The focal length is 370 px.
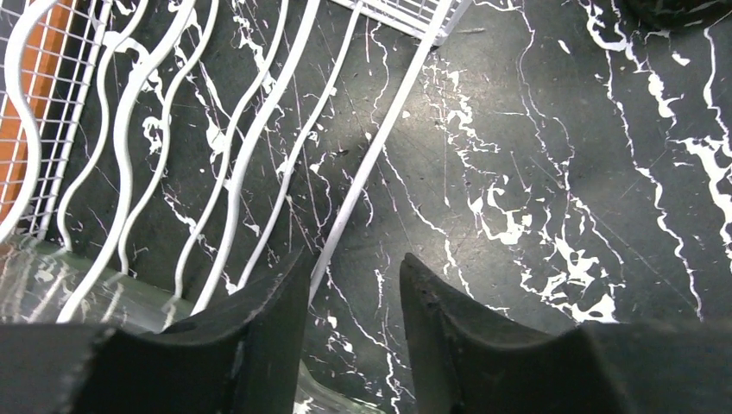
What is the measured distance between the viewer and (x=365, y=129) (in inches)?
9.27

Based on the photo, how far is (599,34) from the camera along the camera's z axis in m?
0.220

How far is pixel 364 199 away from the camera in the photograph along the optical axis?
0.243 metres

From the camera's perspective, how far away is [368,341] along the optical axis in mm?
260

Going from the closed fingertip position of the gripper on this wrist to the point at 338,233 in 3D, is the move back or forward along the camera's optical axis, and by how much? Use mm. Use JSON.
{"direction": "forward", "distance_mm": 98}

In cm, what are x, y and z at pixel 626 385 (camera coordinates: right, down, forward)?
(2.2, 1.4, 3.0)

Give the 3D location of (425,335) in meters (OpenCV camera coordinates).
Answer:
(0.015, 0.028, 0.082)

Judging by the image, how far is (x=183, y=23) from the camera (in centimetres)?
22.7

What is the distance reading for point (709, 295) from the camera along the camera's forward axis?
244 millimetres

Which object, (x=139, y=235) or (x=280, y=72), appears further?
(x=139, y=235)

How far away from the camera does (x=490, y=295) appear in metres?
0.250

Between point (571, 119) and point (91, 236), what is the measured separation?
32.5cm

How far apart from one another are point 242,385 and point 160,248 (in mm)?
226

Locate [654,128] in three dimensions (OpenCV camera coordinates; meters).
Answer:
(0.183, -0.050, 0.228)

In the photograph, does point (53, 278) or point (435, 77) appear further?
point (53, 278)

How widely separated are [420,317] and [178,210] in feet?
0.696

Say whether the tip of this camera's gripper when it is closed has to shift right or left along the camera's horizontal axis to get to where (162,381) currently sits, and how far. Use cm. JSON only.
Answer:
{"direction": "left", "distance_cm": 2.0}

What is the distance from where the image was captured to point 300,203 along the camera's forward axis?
0.245 metres

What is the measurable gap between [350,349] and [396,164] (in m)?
0.133

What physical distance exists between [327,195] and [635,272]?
209 mm

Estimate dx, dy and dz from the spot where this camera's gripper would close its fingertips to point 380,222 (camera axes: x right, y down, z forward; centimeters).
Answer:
(1.6, -1.0, 9.6)

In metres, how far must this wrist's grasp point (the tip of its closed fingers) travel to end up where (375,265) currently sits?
0.103

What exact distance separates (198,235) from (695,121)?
0.324 m

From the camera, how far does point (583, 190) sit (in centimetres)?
23.6
